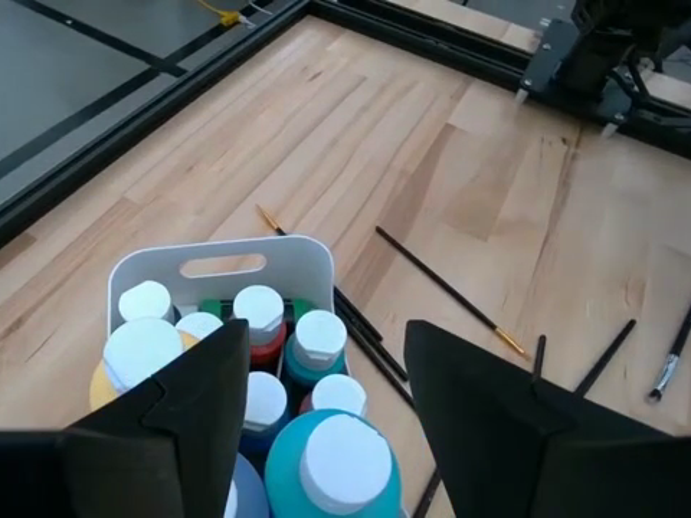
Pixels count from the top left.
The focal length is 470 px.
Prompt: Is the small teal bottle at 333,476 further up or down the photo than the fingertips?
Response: Down.

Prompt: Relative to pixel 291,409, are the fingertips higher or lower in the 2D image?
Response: Higher.

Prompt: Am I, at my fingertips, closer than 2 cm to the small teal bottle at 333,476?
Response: No.

